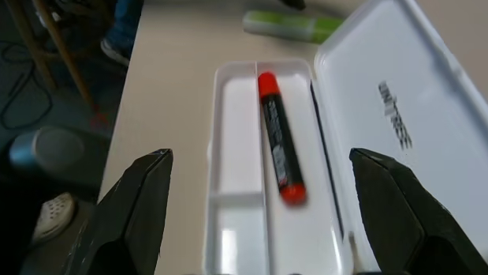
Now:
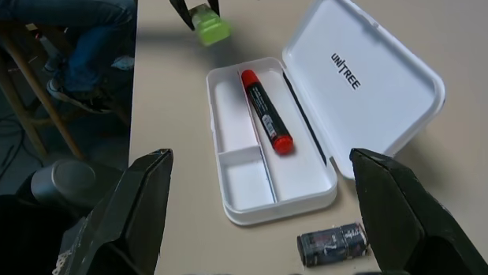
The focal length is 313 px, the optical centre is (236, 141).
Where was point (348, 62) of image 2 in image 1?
[400, 105]
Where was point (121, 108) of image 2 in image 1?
hidden
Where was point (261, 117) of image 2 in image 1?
[272, 147]
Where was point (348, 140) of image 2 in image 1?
hidden
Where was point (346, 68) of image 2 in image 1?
[396, 112]
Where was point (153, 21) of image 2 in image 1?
out of view
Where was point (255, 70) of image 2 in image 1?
[276, 73]
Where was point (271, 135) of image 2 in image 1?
[280, 180]
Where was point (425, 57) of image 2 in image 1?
out of view
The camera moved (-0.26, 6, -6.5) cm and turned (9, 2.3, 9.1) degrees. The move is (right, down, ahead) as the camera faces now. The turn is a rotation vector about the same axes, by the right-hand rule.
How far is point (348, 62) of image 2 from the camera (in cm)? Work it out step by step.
In image 1: (400, 105)
Lens distortion: small
Without the rotation = (400, 105) rotated by (-9, -2.3, -9.1) degrees = (379, 131)
Shift in y = 131 - 62 = 69 px
Pixels from centre = 131 - 141 = -10 px
Depth = (focal length × move down - pixels from centre × move ahead) / shift = (313 × 6 - (-10) × (-6.5)) / 69 = (1878 - 65) / 69 = 1813 / 69 = 26.3 cm
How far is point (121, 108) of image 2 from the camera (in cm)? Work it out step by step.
In image 1: hidden, so can't triangulate
Depth by eye ≈ 138.9 cm
